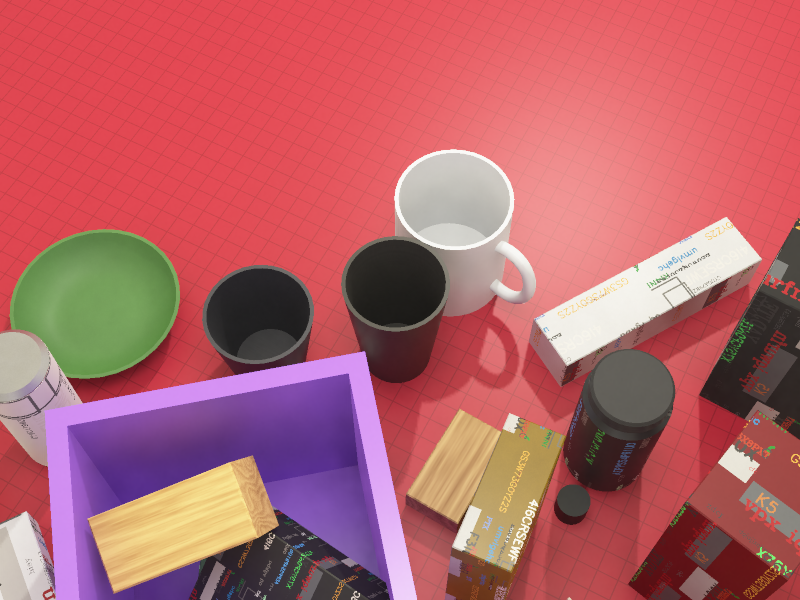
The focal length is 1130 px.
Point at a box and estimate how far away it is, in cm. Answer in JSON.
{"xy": [643, 300], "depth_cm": 87.6}
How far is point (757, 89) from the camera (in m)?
1.02
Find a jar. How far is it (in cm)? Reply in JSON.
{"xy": [618, 419], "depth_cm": 73.4}
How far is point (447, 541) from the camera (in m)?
0.83
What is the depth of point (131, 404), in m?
0.70
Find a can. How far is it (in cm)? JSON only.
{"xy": [30, 390], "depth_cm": 74.4}
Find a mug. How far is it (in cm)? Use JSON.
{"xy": [463, 216], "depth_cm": 94.0}
